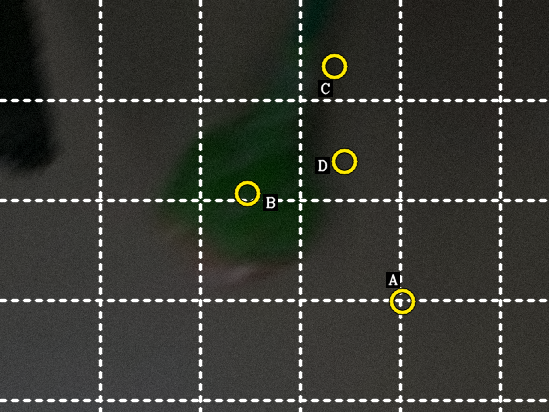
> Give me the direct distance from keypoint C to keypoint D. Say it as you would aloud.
eighteen millimetres
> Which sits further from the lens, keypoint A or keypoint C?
keypoint A
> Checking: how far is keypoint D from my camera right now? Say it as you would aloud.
one hundred twenty-nine millimetres
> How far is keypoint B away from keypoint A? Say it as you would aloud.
forty-four millimetres
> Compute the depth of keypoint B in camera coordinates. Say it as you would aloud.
one hundred eighteen millimetres
